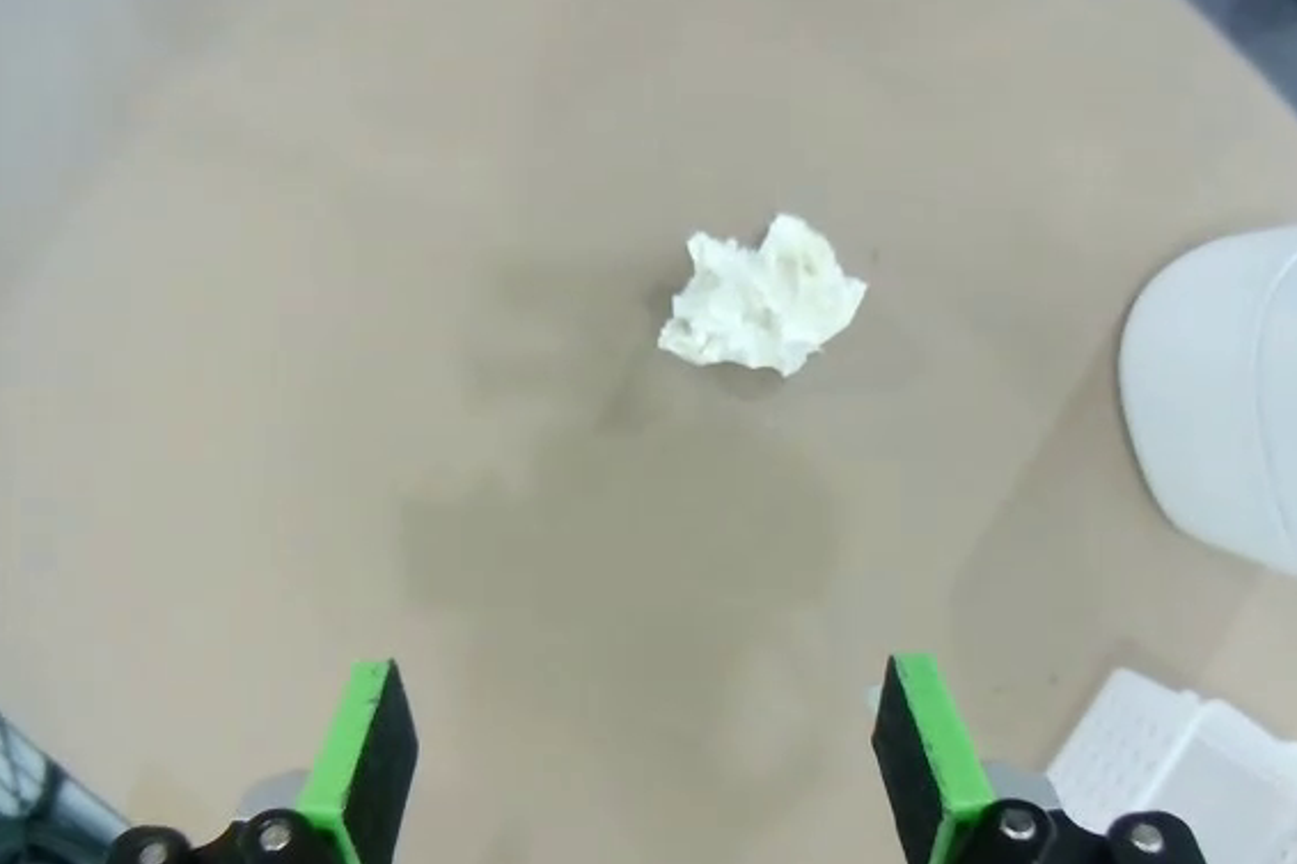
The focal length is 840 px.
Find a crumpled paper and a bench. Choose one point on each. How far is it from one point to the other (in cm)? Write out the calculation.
Crumpled paper: pixel (764, 296), depth ≈ 28.0 cm
Bench: pixel (285, 211), depth ≈ 27.6 cm
Difference in the image plane ≈ 18.4 cm
Depth difference = 28.0 - 27.6 = 0.4 cm
Total distance = √(difference in the image plane² + depth difference²) = √(18.4² + 0.4²) = 18.4 cm
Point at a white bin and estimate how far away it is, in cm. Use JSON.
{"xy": [1270, 436], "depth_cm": 23.0}
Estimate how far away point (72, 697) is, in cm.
29.1
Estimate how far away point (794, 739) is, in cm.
32.6
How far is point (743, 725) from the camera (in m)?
0.32
